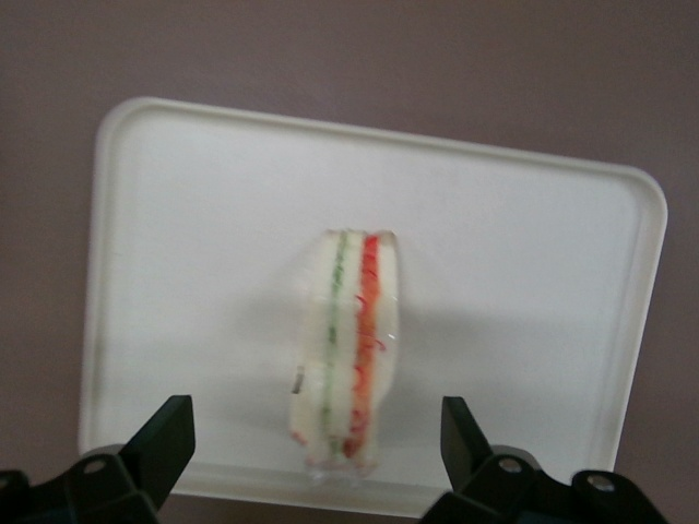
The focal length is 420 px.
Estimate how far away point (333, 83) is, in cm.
27.9
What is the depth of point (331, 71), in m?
0.28
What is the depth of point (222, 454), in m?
0.30
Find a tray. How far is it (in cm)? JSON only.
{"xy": [530, 251], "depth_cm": 29.5}
